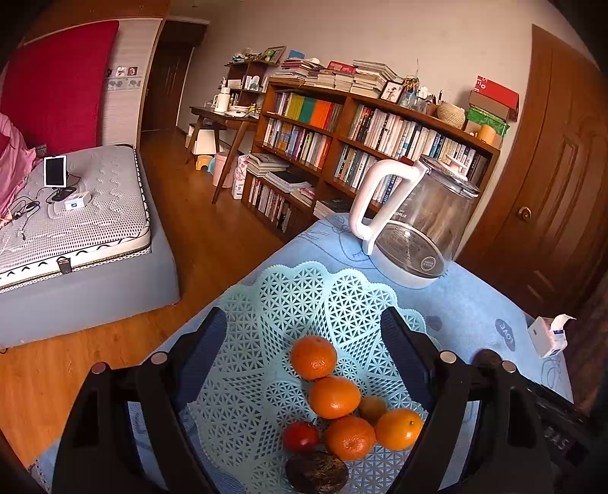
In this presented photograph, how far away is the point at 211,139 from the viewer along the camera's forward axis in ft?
8.314

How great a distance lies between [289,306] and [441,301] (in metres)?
0.270

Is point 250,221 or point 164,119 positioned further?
point 164,119

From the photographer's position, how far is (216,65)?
104.80 inches

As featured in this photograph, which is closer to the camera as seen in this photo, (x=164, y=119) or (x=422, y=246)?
(x=422, y=246)

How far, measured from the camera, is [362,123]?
1132mm

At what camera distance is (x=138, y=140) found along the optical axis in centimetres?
250.3

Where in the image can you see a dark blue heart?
[504, 333]

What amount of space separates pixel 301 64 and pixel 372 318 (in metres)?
1.632

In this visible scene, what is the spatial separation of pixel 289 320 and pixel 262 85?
7.693ft

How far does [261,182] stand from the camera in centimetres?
183.1

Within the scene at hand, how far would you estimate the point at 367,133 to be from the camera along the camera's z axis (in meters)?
1.130

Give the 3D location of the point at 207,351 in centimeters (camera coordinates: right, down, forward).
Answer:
(-3.8, 4.2, 8.3)

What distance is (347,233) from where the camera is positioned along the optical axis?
40.5 centimetres

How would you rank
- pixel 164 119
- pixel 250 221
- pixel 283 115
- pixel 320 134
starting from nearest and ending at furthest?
pixel 320 134 → pixel 283 115 → pixel 250 221 → pixel 164 119

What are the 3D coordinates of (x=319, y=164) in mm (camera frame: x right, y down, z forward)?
(112, -533, 1415)

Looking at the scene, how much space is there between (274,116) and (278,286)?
1.738m

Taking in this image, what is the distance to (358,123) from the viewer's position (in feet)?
3.772
